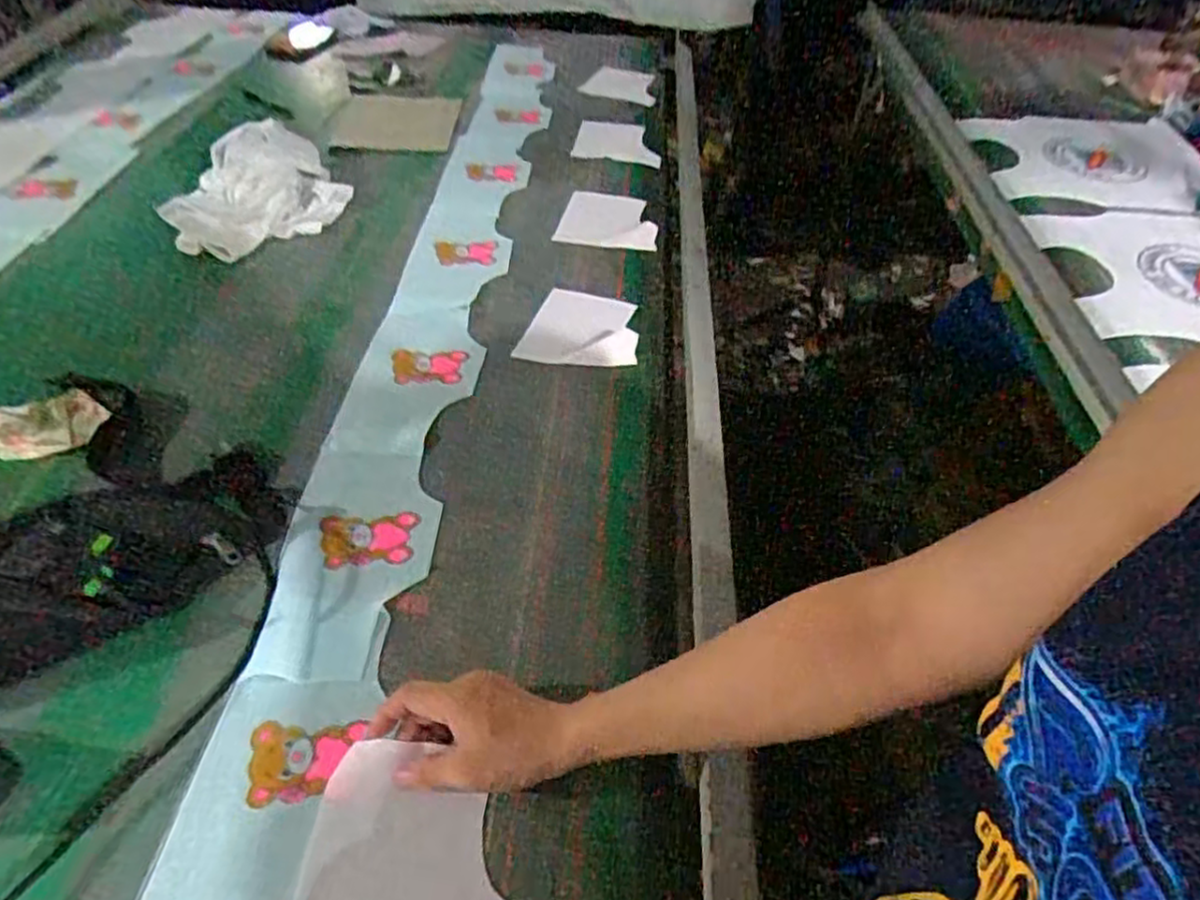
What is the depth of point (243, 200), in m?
0.98
